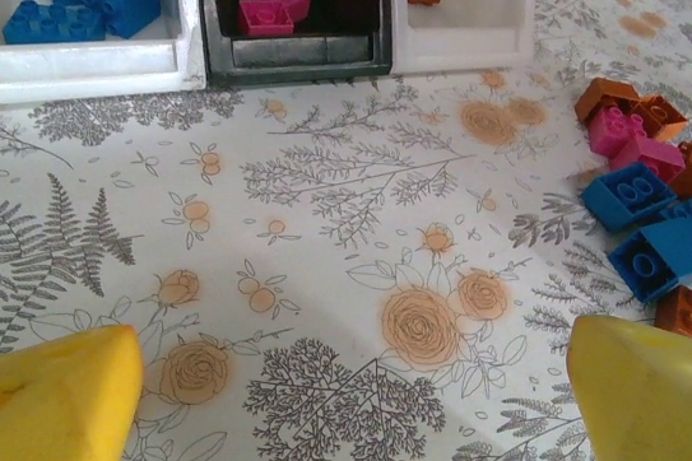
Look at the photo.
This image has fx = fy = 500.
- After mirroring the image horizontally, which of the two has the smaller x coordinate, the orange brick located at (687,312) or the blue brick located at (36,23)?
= the orange brick
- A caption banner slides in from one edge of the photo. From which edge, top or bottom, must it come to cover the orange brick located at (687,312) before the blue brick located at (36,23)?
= bottom
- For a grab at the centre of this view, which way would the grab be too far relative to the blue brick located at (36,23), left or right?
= right
